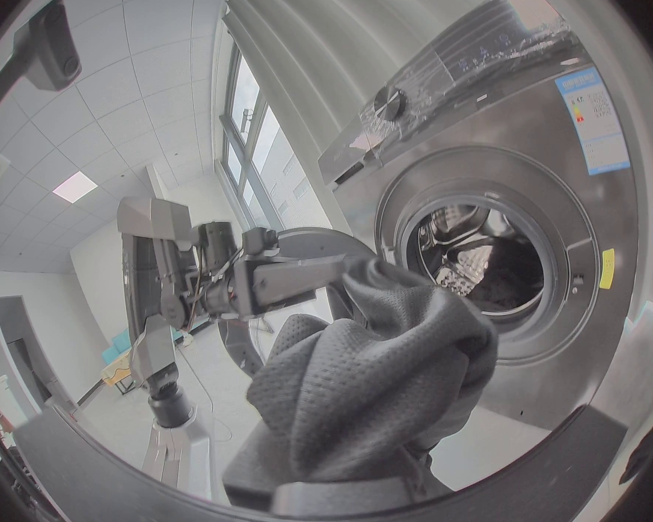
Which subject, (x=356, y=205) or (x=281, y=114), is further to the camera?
(x=281, y=114)

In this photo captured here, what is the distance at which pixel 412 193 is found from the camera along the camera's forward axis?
1.098ft

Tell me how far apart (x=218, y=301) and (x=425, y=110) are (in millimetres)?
383

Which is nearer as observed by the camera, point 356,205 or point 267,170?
point 356,205

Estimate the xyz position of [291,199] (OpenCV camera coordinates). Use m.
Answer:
(-0.416, -0.745, 2.239)

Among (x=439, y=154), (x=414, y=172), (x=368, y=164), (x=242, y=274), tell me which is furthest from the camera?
(x=368, y=164)

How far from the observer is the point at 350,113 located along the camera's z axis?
74.0cm

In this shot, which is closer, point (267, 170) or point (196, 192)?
point (267, 170)

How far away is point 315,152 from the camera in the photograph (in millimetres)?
1040

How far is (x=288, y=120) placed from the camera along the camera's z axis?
1042 mm

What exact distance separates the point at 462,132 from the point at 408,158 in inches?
4.06

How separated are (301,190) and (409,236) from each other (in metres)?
1.814

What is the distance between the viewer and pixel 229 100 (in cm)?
194.2

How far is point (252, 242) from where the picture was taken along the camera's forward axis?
0.199 meters

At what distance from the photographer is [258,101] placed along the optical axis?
1582mm

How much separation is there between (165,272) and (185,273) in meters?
0.030

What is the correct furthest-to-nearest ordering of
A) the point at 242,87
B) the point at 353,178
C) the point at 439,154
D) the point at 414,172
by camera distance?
1. the point at 242,87
2. the point at 353,178
3. the point at 414,172
4. the point at 439,154

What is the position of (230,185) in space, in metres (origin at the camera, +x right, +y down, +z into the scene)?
(-1.889, -1.489, 3.394)

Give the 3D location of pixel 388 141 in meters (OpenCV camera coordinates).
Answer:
(0.111, -0.210, 0.298)

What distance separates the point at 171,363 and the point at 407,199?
558mm

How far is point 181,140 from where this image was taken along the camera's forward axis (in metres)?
2.207

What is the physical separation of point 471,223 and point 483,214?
0.054 meters

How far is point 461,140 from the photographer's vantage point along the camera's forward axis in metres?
0.209
